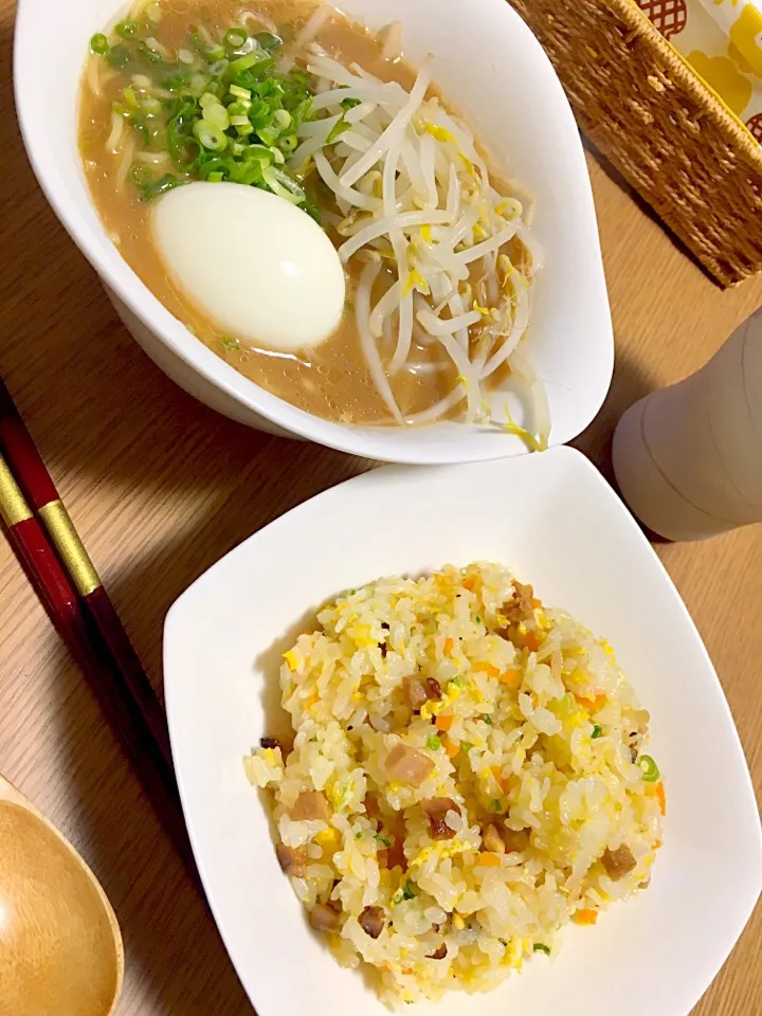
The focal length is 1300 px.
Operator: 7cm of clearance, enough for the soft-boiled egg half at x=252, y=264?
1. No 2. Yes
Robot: 2. Yes
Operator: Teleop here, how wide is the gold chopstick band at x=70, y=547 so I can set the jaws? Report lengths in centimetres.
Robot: 0.7cm.
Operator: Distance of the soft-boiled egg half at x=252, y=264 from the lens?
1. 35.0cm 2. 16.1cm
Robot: 1. 35.0cm
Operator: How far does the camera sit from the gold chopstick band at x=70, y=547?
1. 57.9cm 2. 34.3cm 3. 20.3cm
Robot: 2. 34.3cm
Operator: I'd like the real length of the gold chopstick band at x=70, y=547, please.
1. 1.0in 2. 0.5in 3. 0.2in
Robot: 1. 1.0in
